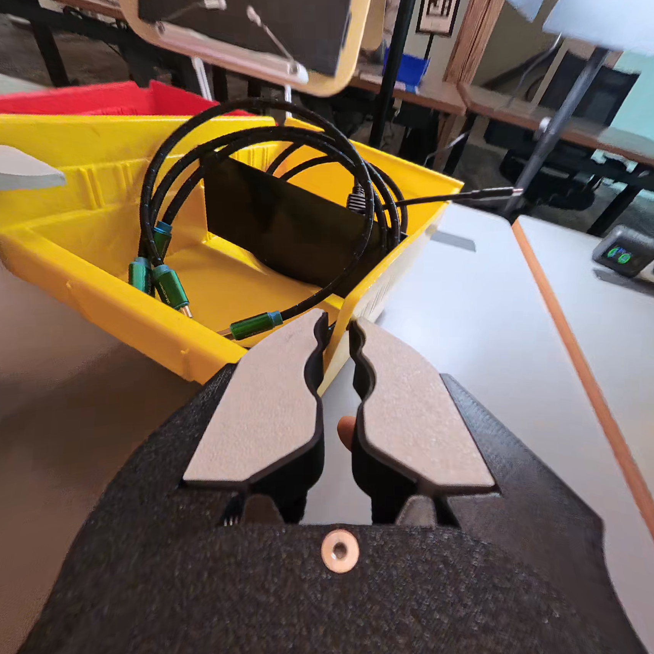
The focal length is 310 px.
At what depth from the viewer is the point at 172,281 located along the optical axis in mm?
204

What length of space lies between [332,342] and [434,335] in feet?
0.820

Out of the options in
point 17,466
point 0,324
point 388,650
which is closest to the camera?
point 388,650

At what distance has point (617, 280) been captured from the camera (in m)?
0.510

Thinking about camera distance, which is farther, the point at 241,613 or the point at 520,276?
the point at 520,276

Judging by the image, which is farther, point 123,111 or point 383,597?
point 123,111

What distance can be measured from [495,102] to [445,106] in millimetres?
333

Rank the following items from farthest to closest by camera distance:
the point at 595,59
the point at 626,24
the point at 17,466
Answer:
the point at 595,59 → the point at 626,24 → the point at 17,466

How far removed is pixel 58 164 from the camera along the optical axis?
0.191m

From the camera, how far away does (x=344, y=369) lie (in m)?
0.301

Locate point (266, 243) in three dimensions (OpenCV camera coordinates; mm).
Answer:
(-52, -73, 276)

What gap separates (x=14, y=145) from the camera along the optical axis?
174mm

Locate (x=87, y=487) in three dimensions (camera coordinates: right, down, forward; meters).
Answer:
(-0.154, 0.104, 0.205)

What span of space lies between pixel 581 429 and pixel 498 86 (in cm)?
636.0

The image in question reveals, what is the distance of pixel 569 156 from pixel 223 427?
201.1 cm

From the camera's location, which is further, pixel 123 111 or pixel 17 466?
pixel 123 111

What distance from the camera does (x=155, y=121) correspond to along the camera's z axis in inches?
8.94

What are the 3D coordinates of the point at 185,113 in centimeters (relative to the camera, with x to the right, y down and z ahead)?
(-21.1, -32.1, 48.8)

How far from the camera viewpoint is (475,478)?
0.205ft

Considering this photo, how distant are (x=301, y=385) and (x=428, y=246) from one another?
18.64 inches

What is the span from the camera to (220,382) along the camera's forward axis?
8.9 cm

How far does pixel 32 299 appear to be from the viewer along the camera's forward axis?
0.301 metres

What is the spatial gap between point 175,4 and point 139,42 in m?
1.566
